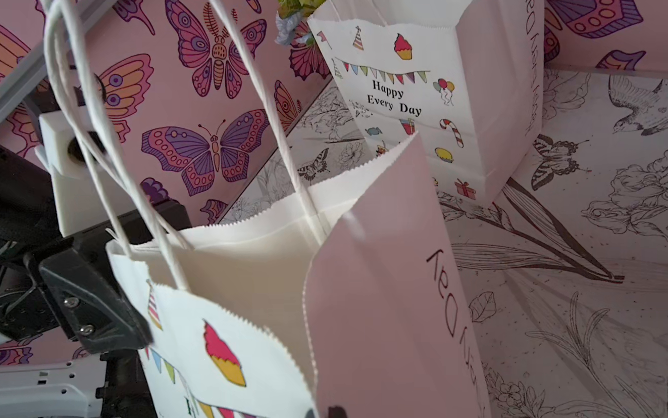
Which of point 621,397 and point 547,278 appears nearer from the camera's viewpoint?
point 621,397

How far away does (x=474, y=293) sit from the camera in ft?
1.44

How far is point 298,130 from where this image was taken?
80.6cm

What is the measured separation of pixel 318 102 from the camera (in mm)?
823

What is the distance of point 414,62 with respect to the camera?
362 mm

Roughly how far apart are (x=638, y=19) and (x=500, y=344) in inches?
17.28

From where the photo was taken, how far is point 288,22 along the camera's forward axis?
21.30 inches

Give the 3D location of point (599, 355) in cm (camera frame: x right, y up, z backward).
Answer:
(27.4, -14.2, -35.1)

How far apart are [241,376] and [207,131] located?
2.378 ft

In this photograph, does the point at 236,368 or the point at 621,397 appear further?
the point at 621,397

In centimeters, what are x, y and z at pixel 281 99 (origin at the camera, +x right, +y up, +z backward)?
(-13.1, 25.1, -86.5)

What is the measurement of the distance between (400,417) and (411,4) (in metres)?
0.48

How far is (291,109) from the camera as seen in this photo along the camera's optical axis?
0.89 metres

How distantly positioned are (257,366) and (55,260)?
0.16 metres

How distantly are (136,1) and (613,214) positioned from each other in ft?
2.58

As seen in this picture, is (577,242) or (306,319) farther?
(577,242)

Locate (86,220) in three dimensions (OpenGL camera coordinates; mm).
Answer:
(-161, -7, -217)

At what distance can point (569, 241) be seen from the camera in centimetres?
42.2

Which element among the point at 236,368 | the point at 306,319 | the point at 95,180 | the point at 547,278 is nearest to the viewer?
the point at 306,319

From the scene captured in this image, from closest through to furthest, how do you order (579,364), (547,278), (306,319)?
(306,319), (579,364), (547,278)

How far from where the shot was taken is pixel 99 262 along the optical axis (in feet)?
0.65

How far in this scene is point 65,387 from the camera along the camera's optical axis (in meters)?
0.40

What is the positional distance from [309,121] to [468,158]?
0.45 m
